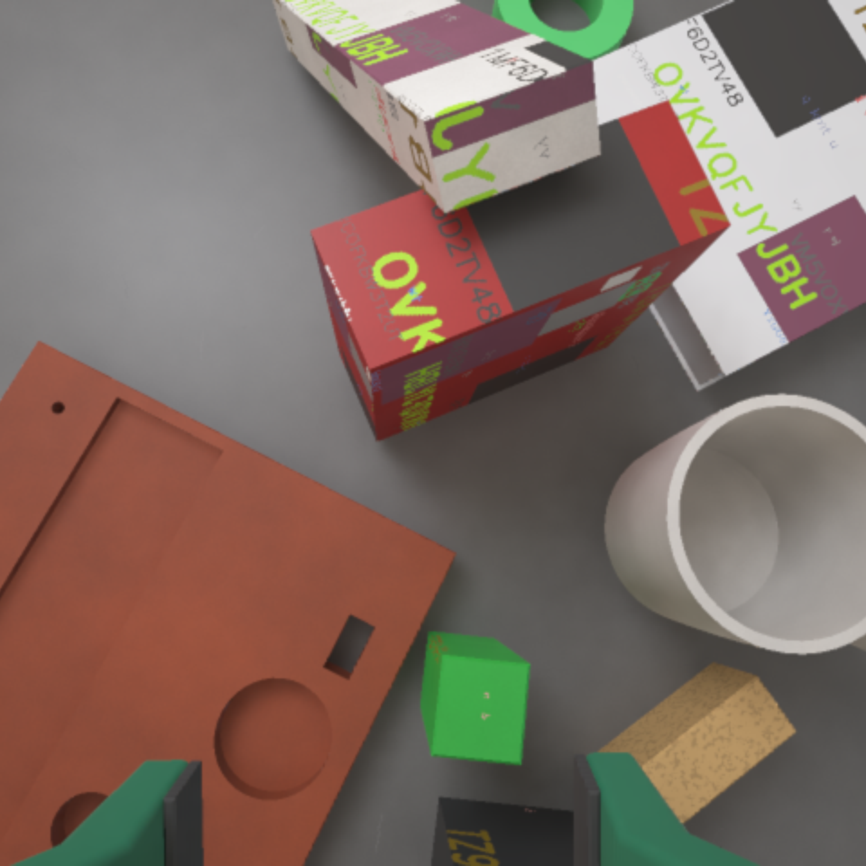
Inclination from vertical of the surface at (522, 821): 0°
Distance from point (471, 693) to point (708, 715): 94 millimetres
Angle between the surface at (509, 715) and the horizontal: 0°
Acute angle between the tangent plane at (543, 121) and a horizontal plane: 49°
